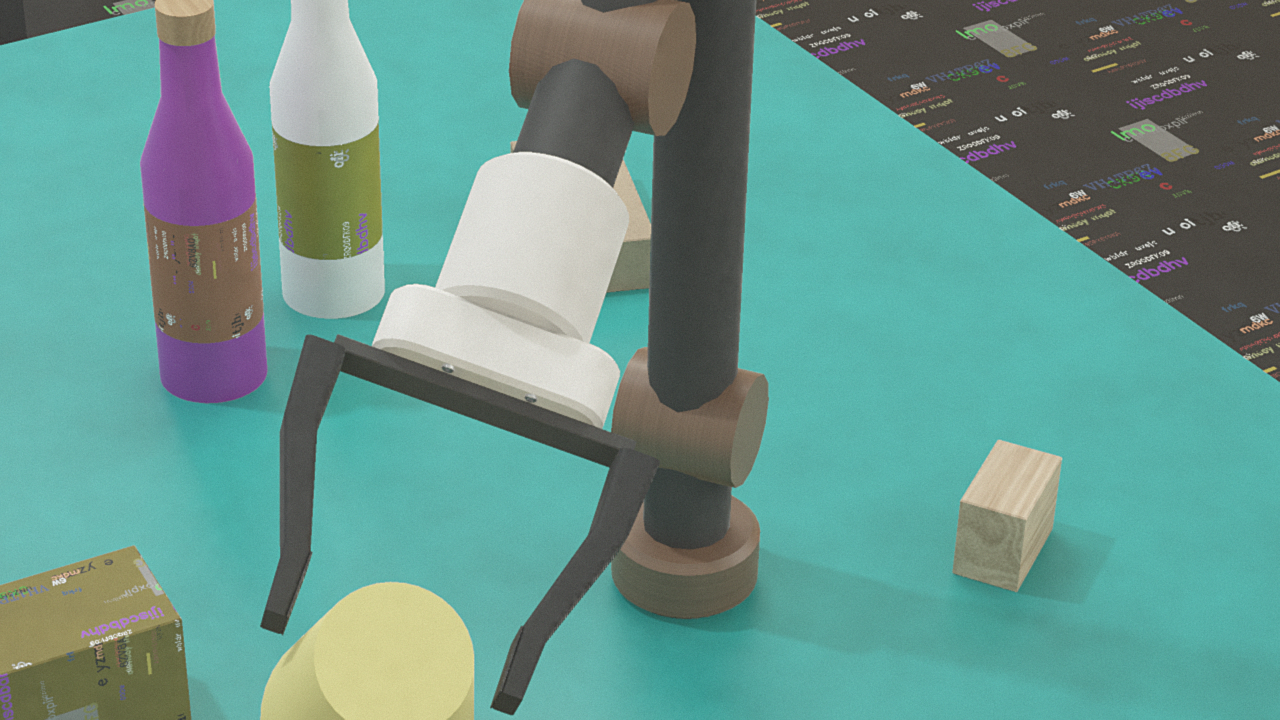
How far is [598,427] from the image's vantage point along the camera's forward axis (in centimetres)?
106.5

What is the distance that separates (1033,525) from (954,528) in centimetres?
6.0

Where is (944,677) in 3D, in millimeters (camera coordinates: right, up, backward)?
(149, -155, -1334)

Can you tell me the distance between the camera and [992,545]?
54.34 inches

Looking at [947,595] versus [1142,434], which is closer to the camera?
[947,595]

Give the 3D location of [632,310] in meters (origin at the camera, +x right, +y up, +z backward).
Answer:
(-0.004, 0.029, -1.599)

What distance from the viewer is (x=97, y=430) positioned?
4.885 feet

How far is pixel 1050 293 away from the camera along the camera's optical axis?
162.4 centimetres

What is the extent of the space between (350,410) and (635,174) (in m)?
0.307

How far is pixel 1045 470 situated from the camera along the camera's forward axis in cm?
139.7

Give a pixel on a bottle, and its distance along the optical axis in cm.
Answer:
[201, 220], 144.6 cm

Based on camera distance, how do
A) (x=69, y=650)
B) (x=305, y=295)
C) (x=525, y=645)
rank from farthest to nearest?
(x=305, y=295), (x=69, y=650), (x=525, y=645)

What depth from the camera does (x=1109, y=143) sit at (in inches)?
126.19

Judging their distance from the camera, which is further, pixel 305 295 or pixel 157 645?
pixel 305 295

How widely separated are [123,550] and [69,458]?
0.194 meters

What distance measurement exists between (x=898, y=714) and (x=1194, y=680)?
15.0cm

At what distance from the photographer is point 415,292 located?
1.059 metres

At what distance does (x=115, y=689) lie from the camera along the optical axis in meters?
1.249
